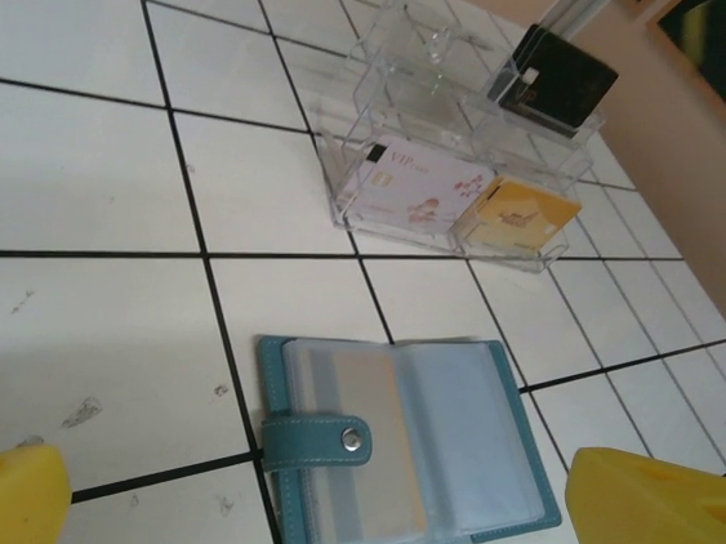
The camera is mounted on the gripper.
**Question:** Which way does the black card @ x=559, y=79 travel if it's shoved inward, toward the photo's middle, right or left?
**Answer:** left

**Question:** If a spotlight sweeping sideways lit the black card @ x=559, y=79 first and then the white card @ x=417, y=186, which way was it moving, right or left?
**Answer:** left

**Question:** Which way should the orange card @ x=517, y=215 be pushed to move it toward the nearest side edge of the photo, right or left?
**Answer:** right

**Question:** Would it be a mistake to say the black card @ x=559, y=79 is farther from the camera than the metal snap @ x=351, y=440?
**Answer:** no

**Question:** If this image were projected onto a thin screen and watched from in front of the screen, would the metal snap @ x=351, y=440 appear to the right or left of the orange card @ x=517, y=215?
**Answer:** left

